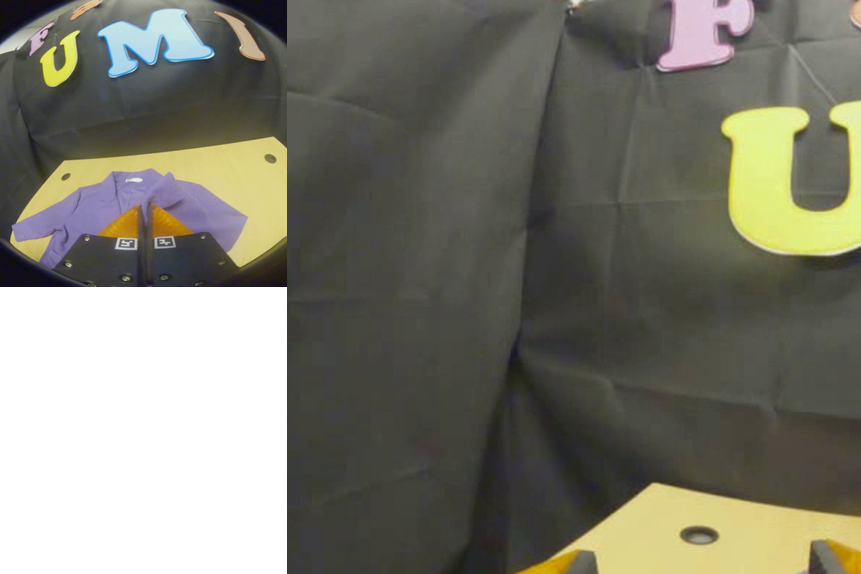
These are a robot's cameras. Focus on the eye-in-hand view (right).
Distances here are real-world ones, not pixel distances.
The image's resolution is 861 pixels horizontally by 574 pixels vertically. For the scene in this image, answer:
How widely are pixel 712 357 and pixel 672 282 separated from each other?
122 millimetres

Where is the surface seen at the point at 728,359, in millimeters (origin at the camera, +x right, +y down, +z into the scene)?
(185, 99, 533)

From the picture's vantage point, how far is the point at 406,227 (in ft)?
2.08

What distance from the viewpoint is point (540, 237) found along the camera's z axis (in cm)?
76.6

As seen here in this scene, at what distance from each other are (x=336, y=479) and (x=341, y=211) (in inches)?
15.54

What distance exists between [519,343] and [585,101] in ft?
1.53

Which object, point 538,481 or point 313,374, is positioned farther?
point 538,481

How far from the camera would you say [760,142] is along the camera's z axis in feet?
1.73

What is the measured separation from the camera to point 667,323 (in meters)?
0.59

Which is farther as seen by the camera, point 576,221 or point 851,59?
point 576,221

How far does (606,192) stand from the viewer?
687mm

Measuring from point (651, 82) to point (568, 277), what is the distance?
36.5cm

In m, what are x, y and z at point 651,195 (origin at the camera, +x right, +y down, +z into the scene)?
(0.103, -0.147, 0.634)

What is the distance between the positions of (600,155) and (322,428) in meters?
0.59

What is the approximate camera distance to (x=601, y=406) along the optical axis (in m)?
0.64

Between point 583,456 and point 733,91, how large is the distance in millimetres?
643

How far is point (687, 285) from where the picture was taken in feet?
1.89

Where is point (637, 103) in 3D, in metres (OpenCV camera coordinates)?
(0.082, -0.323, 0.667)

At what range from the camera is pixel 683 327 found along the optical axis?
0.58m

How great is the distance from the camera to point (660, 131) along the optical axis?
63.7 cm
